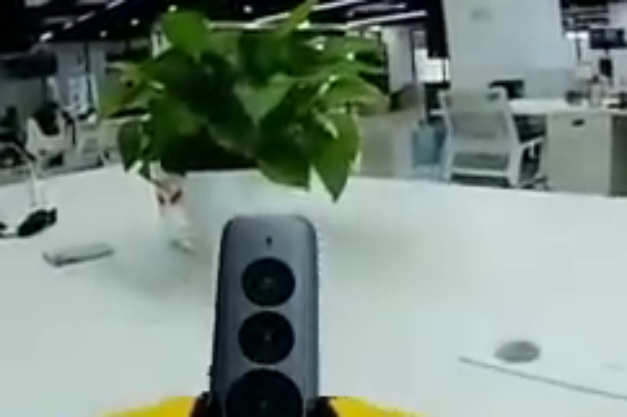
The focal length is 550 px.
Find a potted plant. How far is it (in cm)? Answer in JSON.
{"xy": [239, 110], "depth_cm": 61.8}
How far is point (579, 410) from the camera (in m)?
0.294
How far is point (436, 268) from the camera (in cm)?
61.5
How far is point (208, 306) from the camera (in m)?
0.579
